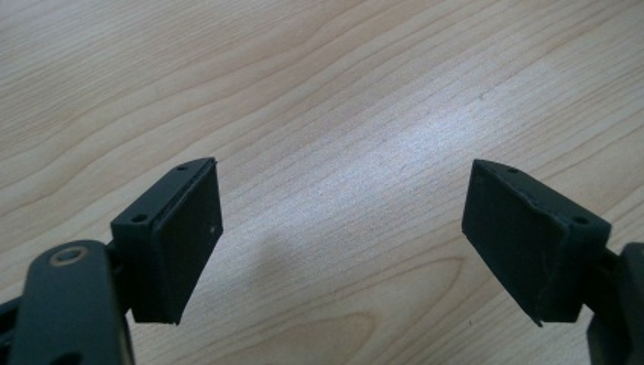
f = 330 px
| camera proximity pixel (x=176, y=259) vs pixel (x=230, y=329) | Pixel (x=176, y=259). |
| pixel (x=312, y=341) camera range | 12.1cm. |
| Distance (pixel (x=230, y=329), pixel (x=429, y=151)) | 10.8cm. |
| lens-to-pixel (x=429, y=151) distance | 14.2cm. |
